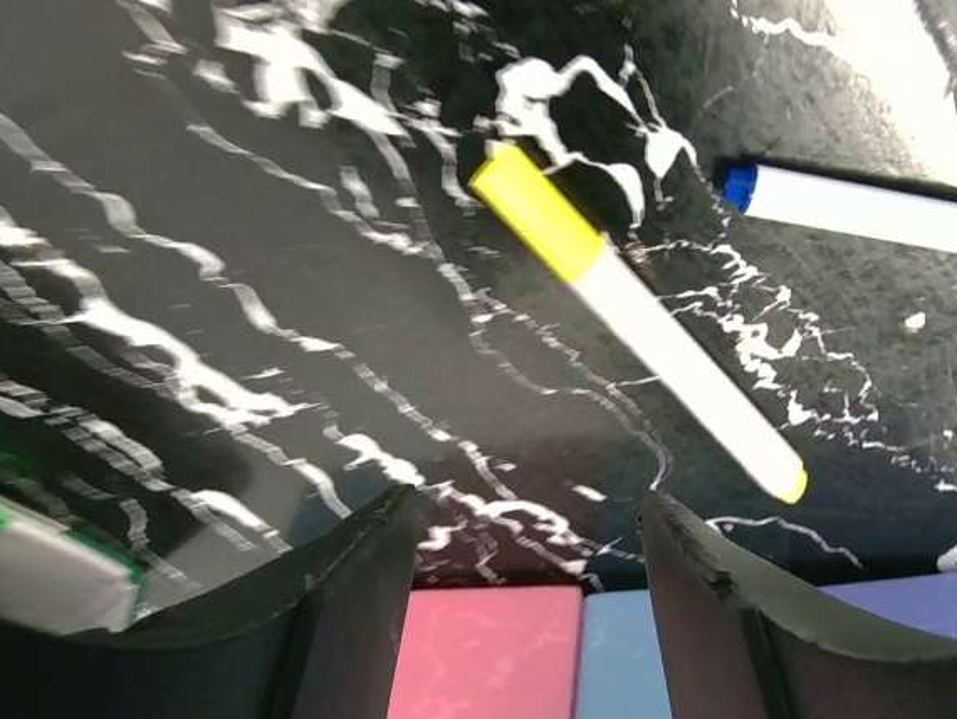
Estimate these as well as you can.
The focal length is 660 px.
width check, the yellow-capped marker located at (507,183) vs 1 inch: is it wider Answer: No
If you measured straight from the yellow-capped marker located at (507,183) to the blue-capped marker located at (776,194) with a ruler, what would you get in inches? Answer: Straight line: 2.2 inches.
